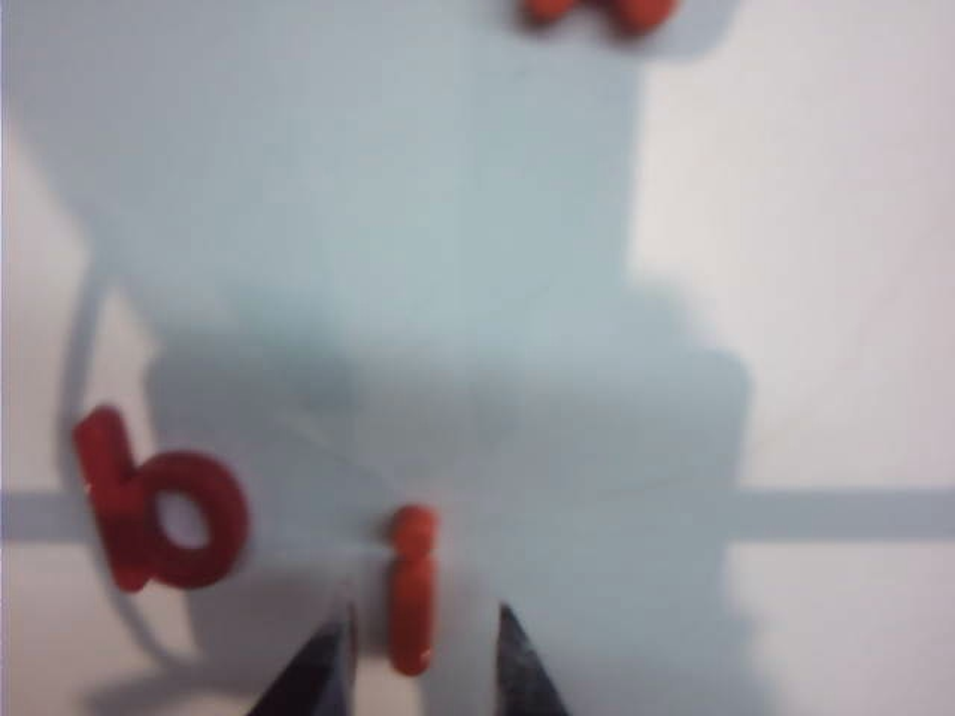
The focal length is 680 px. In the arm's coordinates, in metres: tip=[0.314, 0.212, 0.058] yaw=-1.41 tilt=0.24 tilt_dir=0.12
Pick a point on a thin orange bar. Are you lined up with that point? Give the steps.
Thin orange bar: at (414, 589)
Where the gripper would land: (435, 530)
Gap right in the image ≈ -0.004 m
Gap up in the image ≈ -0.012 m
Image right, in the arm's axes = (cos(yaw), sin(yaw)) = (cos(-1.41), sin(-1.41)) = (0.160, -0.987)
Image up, in the arm's axes = (-sin(yaw), cos(yaw)) = (0.987, 0.160)
Move = gap right × image right + gap up × image up = -0.004 × (0.160, -0.987) + (-0.012) × (0.987, 0.160) = (-0.012, 0.002) m
Target = tip + move = (0.314, 0.212) + (-0.012, 0.002) = (0.302, 0.214) m
Distance to move = √((-0.012)² + 0.002²) = 0.012 m
Lined up (within 0.02 m)? 0.012 < 0.02, so yes
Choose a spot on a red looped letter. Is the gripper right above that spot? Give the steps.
Red looped letter: at (157, 515)
Where the gripper would land: (435, 530)
Gap right in the image ≈ -0.047 m
Gap up in the image ≈ 0.003 m
Image right, in the arm's axes = (cos(yaw), sin(yaw)) = (cos(-1.41), sin(-1.41)) = (0.160, -0.987)
Image up, in the arm's axes = (-sin(yaw), cos(yaw)) = (0.987, 0.160)
Move = gap right × image right + gap up × image up = -0.047 × (0.160, -0.987) + 0.003 × (0.987, 0.160) = (-0.005, 0.047) m
Target = tip + move = (0.314, 0.212) + (-0.005, 0.047) = (0.309, 0.259) m
Distance to move = √((-0.005)² + 0.047²) = 0.047 m
Lined up (within 0.02 m)? 0.047 ≥ 0.02, so no
